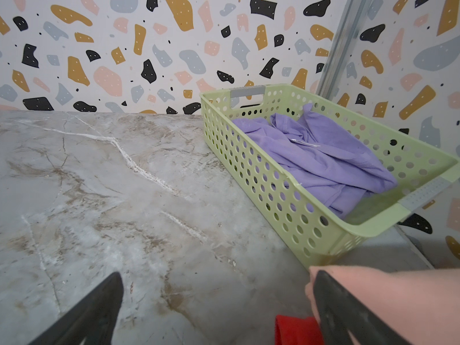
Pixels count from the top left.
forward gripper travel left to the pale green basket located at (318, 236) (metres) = 0.064
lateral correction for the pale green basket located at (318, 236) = right
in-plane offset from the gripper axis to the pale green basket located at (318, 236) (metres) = right 0.088 and down 0.036
